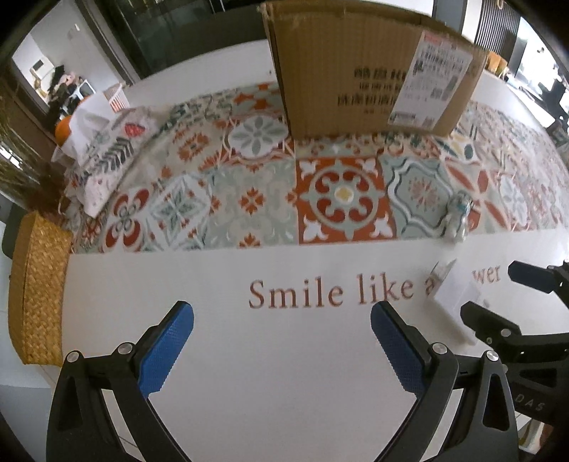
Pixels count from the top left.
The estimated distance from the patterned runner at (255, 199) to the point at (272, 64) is 0.325 m.
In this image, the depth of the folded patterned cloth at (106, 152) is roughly 0.229 m.
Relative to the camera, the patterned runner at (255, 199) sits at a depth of 0.220 m.
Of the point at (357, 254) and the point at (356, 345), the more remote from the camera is the point at (357, 254).
